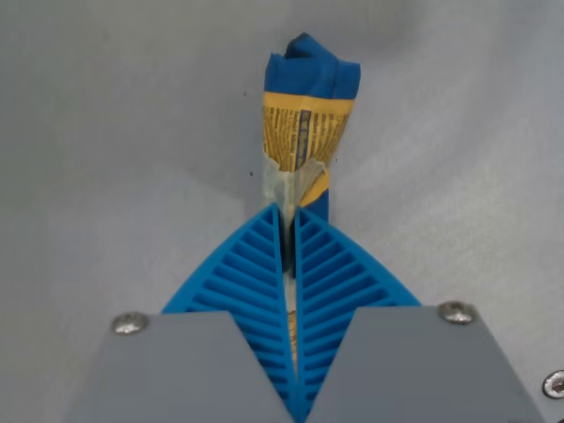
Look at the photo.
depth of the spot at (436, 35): 0.203 metres
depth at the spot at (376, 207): 0.230 metres
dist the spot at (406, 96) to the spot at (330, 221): 0.061 metres
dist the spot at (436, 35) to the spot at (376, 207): 0.072 metres
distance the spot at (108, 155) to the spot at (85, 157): 0.010 metres
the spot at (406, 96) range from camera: 0.212 metres
